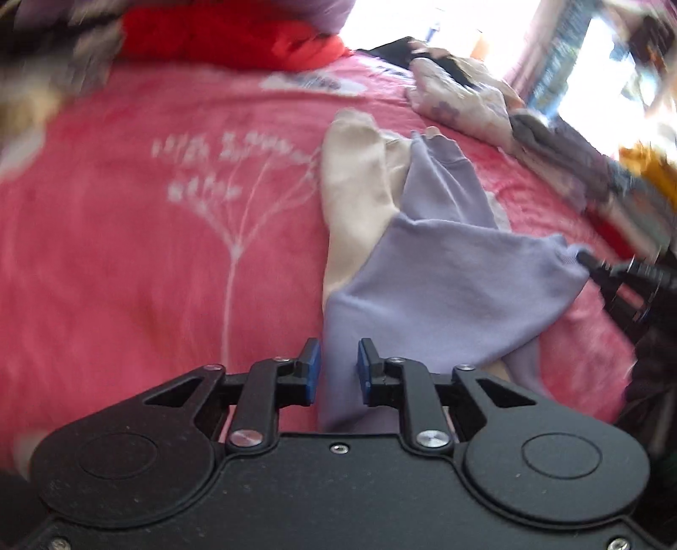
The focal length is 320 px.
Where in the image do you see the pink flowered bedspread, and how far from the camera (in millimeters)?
[169, 263], 190 millimeters

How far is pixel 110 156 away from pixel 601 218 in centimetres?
83.0

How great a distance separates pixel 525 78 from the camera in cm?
169.8

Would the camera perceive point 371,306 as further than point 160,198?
No

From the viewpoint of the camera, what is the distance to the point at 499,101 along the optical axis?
0.555 m

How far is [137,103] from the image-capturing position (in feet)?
0.986

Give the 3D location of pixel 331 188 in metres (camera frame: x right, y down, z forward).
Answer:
(-0.008, -0.074, 0.269)

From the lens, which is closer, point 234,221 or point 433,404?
point 433,404

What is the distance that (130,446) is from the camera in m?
0.049

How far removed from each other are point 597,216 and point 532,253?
1.477 ft

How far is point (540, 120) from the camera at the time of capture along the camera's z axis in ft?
1.695

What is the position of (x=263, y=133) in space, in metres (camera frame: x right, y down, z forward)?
(-0.086, -0.156, 0.323)

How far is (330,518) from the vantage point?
4.1 cm

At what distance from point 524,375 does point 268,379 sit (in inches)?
8.45

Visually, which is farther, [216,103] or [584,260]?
[216,103]

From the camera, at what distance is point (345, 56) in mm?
776

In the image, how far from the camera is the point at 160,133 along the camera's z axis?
275 mm

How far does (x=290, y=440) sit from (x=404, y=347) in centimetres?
13.8
